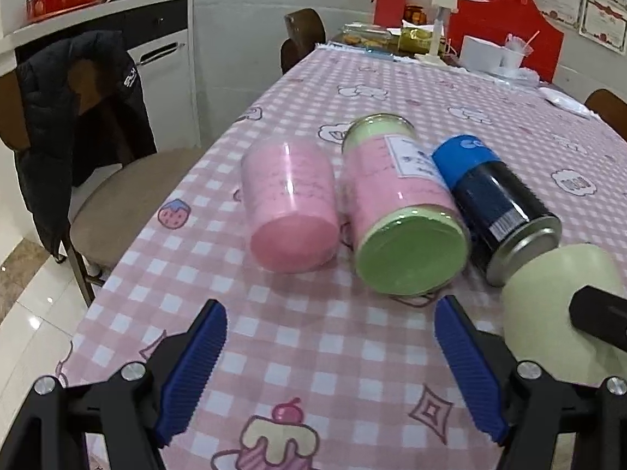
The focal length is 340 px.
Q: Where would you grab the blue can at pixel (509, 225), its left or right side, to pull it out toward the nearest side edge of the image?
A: Right
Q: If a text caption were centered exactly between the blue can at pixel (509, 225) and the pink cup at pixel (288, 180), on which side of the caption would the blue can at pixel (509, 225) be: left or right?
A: Right
